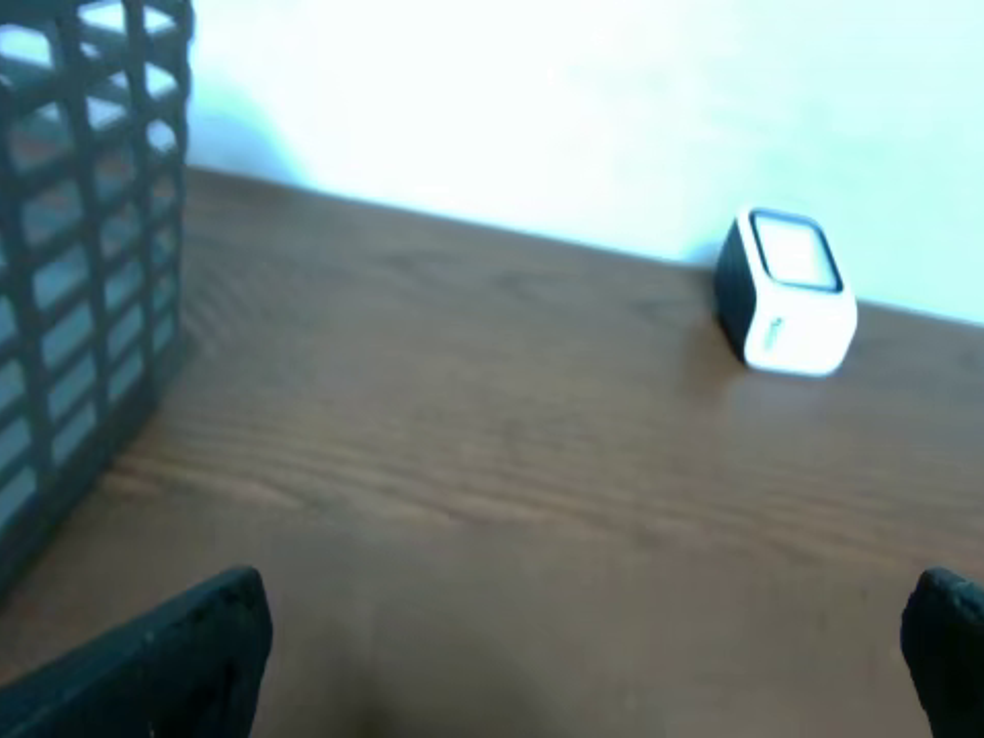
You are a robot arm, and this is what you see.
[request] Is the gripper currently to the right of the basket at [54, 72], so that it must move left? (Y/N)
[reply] Y
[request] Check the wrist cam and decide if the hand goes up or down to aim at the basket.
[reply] up
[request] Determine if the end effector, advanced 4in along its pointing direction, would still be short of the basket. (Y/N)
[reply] Y
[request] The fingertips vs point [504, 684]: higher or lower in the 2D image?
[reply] higher
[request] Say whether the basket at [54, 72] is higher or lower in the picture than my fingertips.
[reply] higher
